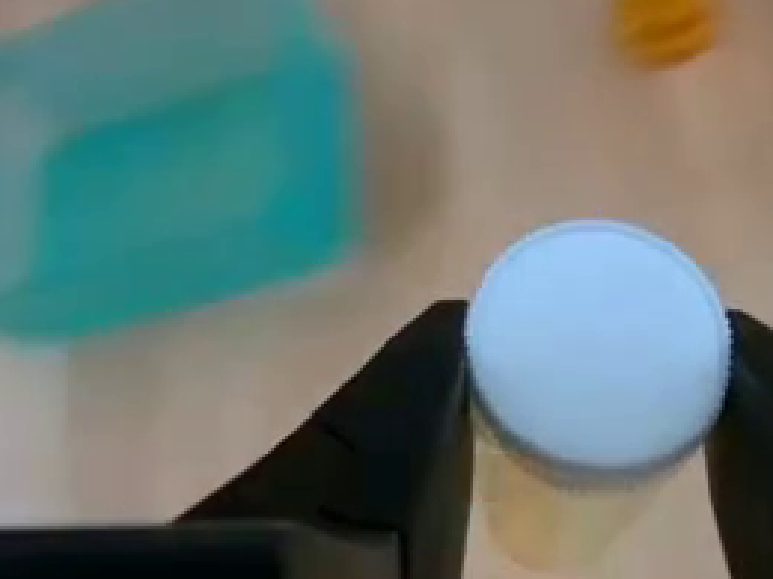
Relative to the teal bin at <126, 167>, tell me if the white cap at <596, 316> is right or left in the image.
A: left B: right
B
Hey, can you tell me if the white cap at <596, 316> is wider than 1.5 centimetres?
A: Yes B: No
A
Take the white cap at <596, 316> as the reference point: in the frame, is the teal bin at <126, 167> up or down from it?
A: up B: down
A
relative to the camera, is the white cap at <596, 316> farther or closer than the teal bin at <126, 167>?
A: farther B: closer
B
